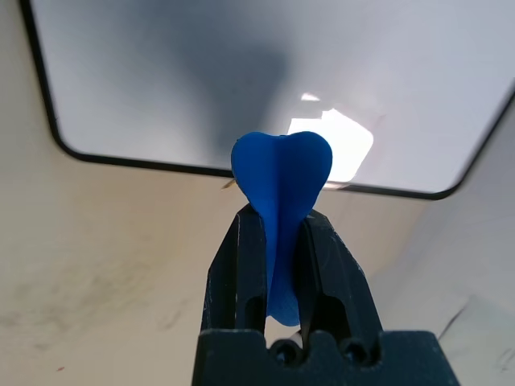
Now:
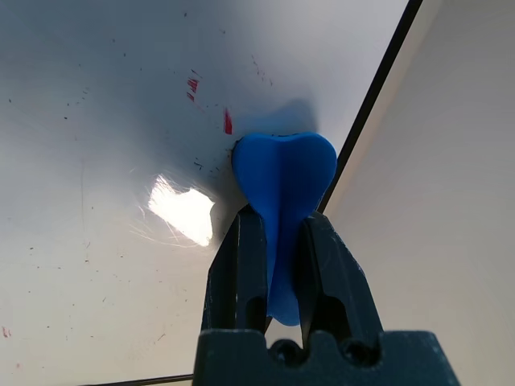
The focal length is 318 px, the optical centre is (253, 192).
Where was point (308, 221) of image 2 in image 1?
on the gripper
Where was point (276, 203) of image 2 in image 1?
moved
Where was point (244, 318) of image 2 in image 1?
on the gripper
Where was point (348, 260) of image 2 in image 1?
on the gripper
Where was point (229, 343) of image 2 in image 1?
on the gripper
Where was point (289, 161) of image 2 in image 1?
moved
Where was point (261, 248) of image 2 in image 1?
on the gripper
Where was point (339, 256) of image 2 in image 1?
on the gripper
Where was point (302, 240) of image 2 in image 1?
on the gripper
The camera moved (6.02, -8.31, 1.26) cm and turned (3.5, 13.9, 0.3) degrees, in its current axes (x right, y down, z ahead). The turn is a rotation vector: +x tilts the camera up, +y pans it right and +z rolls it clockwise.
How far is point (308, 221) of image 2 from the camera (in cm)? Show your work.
Same point in image 1: it moves with the camera, so can't triangulate
Estimated depth ~ 10.5 cm
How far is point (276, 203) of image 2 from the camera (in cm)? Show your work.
Same point in image 1: it moved, so can't triangulate
Estimated depth ~ 10.9 cm
